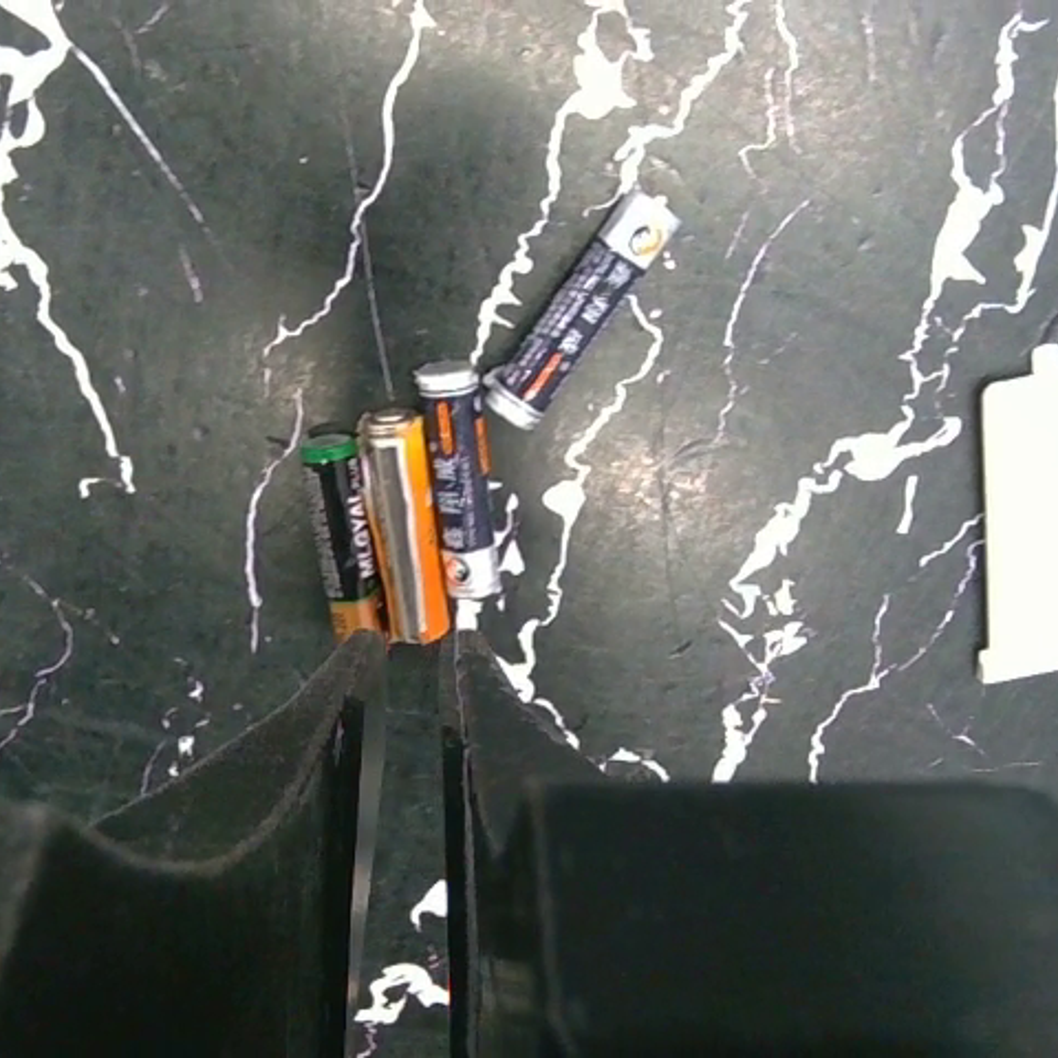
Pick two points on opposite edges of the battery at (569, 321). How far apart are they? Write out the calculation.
True size ≈ 4.2 cm
Edges: (502, 415), (657, 198)
Size in the image = √((657 - 502)² + (415 - 198)²) = 267 px
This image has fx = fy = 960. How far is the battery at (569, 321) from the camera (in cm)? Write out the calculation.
Distance from the camera = focal length × true size / size in the image = 960 × 4.2 / 267 = 15.1 cm
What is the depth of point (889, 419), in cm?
17.0
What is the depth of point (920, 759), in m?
0.199
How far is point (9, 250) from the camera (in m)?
0.159
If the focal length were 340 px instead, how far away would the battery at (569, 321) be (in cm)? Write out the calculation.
Distance from the camera = focal length × true size / size in the image = 340 × 4.2 / 267 = 5.3 cm
